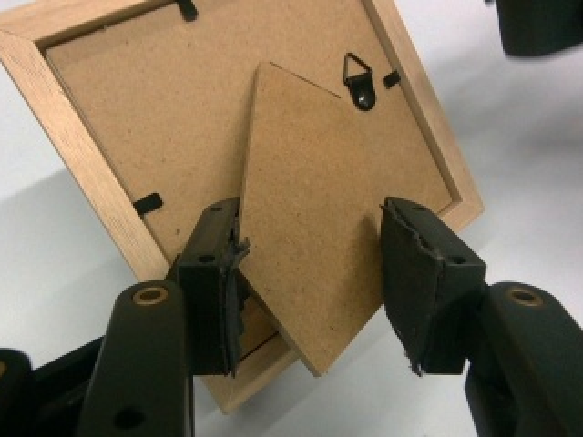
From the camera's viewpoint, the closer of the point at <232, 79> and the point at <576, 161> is the point at <232, 79>.
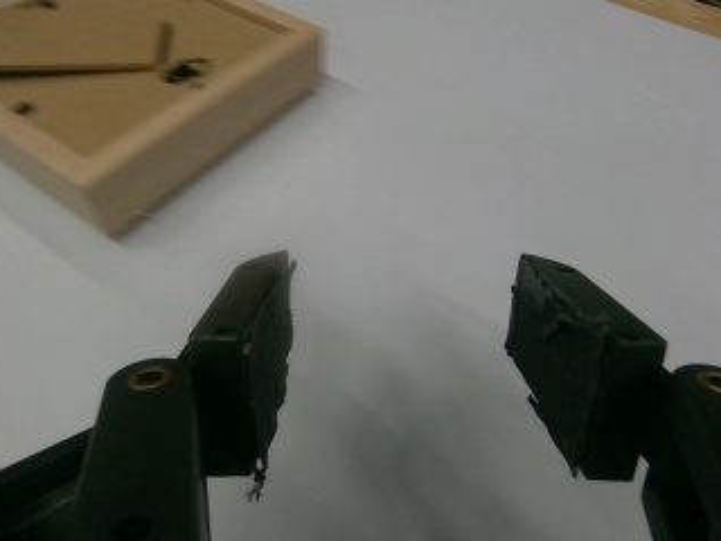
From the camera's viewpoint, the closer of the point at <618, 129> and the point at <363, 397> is the point at <363, 397>.
